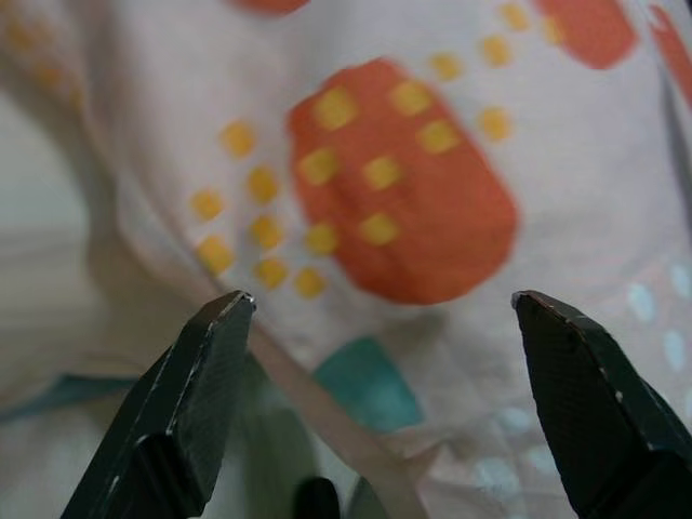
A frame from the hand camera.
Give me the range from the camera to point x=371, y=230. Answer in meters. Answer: 0.12 meters.
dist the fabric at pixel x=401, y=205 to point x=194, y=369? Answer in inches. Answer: 3 inches.
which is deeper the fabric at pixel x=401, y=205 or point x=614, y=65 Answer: Point x=614, y=65.
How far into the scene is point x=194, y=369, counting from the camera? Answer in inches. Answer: 3 inches.
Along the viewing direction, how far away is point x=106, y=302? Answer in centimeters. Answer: 18 centimeters.
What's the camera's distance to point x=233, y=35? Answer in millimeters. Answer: 116 millimeters.
